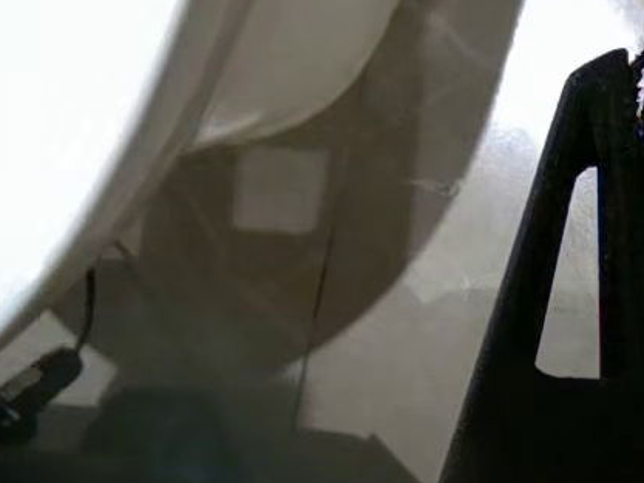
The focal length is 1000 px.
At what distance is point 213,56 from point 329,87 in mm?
294

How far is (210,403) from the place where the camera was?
778 millimetres

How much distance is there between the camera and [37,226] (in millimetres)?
371

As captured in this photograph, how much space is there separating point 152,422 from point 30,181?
0.452 meters

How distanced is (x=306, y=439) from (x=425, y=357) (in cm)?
10.7

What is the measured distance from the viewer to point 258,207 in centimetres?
75.6

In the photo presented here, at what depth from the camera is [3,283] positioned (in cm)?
37.5

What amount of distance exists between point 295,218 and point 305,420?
0.483ft

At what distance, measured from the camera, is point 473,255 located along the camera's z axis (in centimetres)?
70.6

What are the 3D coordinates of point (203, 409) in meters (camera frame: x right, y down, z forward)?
(-0.082, 0.121, 0.781)

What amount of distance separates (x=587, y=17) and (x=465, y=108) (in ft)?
0.357

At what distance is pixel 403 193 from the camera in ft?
2.360

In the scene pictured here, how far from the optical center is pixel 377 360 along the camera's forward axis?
2.409ft

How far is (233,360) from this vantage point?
30.33 inches

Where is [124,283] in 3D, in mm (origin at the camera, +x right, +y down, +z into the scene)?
(-142, 28, 794)

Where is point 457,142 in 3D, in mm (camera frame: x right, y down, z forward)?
(97, -71, 704)

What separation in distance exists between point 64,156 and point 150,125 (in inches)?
1.18

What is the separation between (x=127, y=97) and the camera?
1.165 ft
